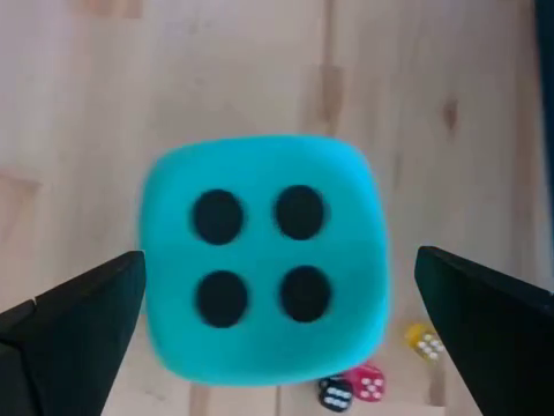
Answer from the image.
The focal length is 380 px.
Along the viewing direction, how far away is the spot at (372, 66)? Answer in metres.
It's 0.208 metres away.

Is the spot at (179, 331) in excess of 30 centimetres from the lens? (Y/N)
N.

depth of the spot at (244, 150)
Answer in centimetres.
Estimated at 11.9 centimetres.

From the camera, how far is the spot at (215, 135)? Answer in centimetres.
About 19.7 centimetres from the camera.

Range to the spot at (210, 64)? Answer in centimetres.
The depth is 20.0 centimetres.

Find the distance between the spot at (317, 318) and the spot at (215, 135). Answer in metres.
About 0.118 metres.

